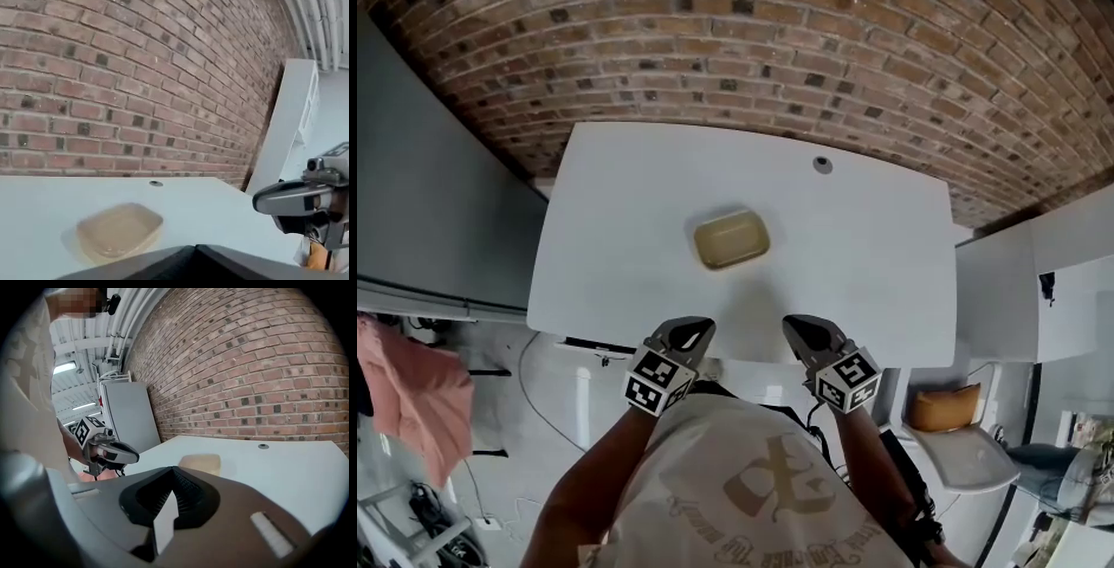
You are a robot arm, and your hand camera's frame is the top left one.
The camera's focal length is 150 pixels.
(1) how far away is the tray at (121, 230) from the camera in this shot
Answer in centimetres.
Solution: 25.7cm
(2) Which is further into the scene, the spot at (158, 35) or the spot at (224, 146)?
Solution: the spot at (224, 146)
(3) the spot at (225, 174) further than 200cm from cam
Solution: no
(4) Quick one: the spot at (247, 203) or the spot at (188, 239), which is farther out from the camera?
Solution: the spot at (247, 203)
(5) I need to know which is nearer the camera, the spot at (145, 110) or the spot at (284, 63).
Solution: the spot at (145, 110)
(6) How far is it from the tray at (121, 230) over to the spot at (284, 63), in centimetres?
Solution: 191.0cm
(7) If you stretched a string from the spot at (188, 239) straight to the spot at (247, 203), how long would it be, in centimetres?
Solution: 44.3cm
